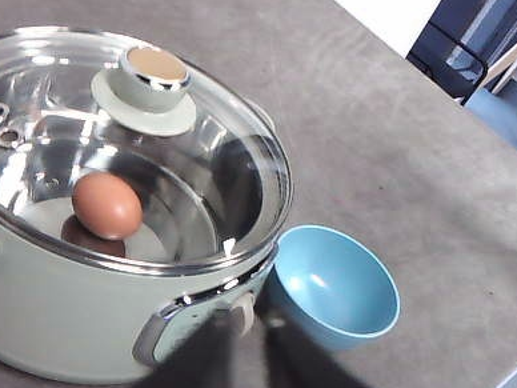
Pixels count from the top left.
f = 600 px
- From the camera's point of view, which way should the gripper move to get away from the lid, left or right?
- right
- To hold on to the egg at (107, 206) with a single half-width crop, which side should I cut away, left or right?
- right
